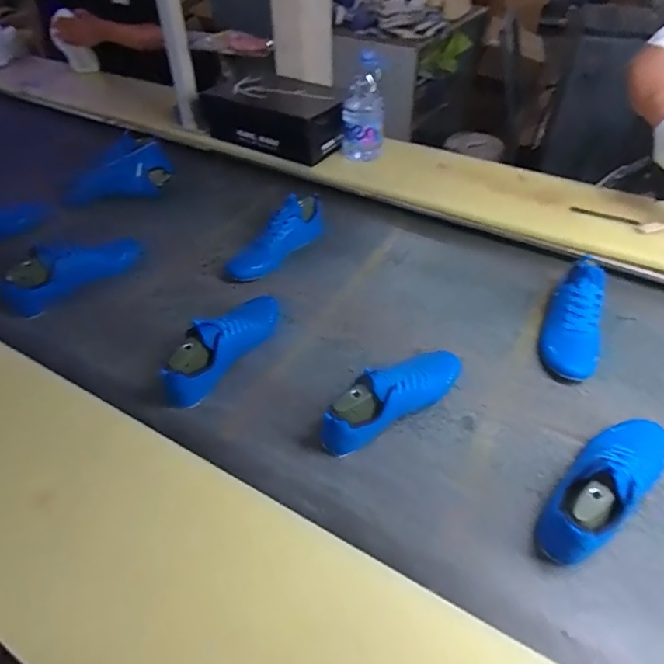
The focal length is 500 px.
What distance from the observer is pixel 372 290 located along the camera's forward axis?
0.996 meters

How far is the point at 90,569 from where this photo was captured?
58.1cm

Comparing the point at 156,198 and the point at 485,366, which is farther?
the point at 156,198

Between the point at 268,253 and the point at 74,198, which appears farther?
the point at 74,198

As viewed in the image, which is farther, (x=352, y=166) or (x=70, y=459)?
(x=352, y=166)

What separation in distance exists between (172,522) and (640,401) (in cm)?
71.8

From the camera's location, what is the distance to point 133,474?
655mm

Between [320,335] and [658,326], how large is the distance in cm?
63.1

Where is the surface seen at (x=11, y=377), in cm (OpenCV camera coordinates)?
(-47.5, 6.7, 74.8)

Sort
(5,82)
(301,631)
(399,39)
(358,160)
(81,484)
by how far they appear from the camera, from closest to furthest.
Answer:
(301,631), (81,484), (358,160), (5,82), (399,39)

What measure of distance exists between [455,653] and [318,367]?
45.9 cm

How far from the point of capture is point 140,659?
1.701ft

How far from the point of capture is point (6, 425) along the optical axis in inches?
27.29

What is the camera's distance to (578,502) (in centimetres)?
57.7

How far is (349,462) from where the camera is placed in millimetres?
721

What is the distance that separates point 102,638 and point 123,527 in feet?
0.391

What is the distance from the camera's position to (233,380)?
0.821 meters

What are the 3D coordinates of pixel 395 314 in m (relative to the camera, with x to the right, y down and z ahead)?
(0.122, -0.034, 0.950)

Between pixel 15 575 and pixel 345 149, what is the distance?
1101mm

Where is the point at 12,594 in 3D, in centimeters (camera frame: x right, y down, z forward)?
(-35.6, 29.2, 56.0)

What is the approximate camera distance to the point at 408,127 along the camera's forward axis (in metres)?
2.375

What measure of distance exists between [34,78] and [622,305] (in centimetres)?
204.4

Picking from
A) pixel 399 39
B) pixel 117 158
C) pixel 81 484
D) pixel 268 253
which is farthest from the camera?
pixel 399 39
